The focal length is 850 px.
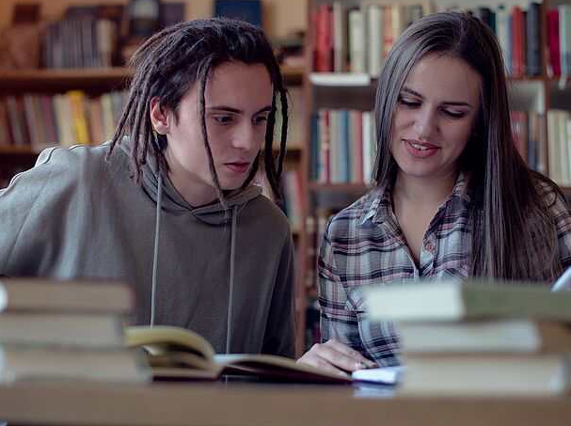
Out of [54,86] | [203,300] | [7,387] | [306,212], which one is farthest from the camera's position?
[54,86]

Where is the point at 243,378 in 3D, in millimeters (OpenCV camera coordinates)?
(-46, 180, 925)

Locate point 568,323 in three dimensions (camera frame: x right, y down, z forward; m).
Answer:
(0.22, 0.09, 0.67)

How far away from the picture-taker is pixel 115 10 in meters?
3.42

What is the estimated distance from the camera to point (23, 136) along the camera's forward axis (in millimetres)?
3257

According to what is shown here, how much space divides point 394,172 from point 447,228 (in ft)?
0.52

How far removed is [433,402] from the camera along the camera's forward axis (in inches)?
22.4

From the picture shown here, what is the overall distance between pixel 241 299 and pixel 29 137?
2163mm

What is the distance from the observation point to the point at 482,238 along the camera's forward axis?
1401 millimetres

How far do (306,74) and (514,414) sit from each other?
2.33 metres

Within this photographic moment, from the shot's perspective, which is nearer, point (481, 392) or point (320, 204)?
point (481, 392)

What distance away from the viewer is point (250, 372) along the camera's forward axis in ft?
3.04

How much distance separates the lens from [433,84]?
1467 millimetres

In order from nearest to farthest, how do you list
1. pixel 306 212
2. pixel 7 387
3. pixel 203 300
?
pixel 7 387
pixel 203 300
pixel 306 212

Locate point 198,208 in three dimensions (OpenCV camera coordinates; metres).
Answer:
(-0.14, -0.01, 1.34)

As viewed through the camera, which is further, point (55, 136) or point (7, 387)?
point (55, 136)

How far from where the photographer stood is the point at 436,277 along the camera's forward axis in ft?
4.60

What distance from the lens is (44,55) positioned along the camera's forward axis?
335 centimetres

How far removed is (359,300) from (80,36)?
2.24 m

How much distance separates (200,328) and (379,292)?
686mm

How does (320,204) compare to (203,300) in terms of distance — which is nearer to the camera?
(203,300)

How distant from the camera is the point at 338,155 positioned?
111 inches

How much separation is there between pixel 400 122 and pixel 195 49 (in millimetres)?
397
